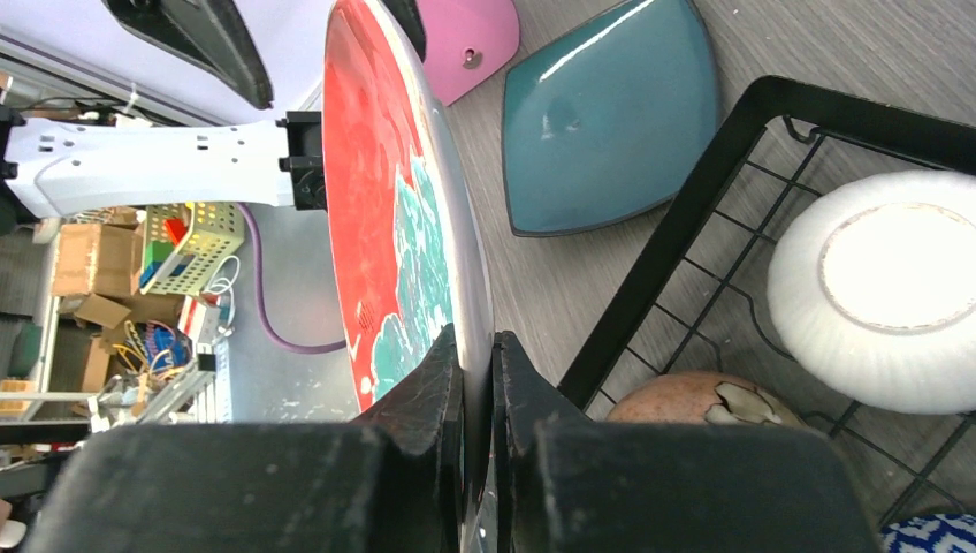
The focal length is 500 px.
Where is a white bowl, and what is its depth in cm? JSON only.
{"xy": [872, 267], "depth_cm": 20.6}
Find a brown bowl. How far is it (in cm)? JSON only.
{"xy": [700, 398], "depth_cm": 25.4}
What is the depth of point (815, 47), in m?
0.323
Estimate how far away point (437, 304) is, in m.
0.170
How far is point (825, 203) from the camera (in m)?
0.236
